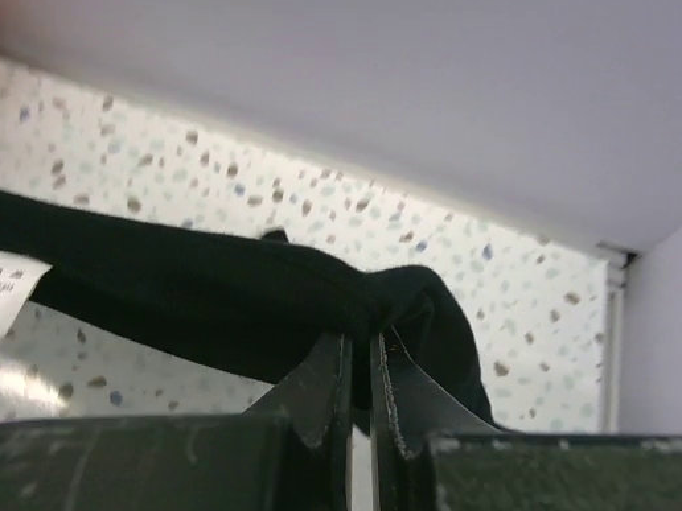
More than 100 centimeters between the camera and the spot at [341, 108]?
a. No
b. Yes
a
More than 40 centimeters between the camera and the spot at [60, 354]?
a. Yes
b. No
a
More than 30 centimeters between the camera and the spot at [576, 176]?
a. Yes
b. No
a
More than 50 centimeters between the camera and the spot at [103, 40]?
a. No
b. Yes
b
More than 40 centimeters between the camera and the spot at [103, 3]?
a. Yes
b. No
a
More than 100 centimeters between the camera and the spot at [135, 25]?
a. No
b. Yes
a
